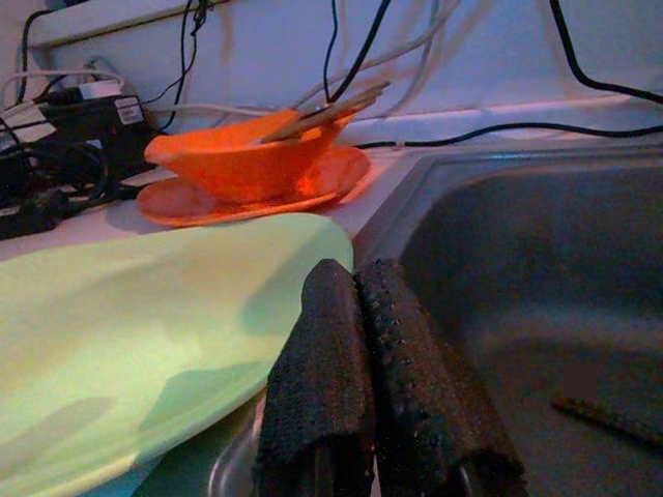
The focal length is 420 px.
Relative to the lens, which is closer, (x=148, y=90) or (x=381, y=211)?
(x=381, y=211)

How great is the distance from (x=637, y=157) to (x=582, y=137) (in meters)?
0.07

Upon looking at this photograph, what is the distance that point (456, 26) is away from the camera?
43.6cm

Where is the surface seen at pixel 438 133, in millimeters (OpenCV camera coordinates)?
(127, -128, 483)

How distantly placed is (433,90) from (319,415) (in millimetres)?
479

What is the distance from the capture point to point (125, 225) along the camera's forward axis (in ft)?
1.25

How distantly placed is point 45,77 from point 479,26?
25.12 inches

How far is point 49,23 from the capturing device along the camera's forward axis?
2.091ft

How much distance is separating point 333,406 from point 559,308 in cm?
40.6

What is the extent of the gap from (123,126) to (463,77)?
45.7cm

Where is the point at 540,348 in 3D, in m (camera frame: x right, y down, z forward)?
(0.200, 0.099, 0.392)

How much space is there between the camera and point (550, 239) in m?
0.38

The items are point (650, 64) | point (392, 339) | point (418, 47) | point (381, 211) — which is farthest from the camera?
point (418, 47)

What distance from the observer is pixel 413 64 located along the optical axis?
0.47 metres

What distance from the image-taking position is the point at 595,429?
32.2cm

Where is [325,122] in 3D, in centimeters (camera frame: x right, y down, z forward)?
(-0.3, -9.0, 31.2)

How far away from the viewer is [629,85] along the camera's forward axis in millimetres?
394

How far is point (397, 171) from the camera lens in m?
0.42

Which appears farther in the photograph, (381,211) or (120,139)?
(120,139)

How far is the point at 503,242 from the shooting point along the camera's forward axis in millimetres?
381

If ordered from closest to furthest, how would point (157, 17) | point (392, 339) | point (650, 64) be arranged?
1. point (392, 339)
2. point (650, 64)
3. point (157, 17)

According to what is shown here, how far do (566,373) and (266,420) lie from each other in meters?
0.39
